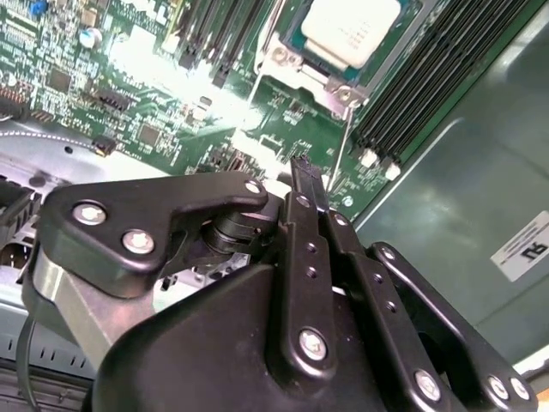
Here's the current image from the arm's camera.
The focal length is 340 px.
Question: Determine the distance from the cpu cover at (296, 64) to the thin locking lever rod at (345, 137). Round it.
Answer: 2 in

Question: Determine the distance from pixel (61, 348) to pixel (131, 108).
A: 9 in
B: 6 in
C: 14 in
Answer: B

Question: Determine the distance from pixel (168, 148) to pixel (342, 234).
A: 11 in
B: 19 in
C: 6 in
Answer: C

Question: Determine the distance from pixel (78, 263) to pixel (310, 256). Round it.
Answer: 2 in

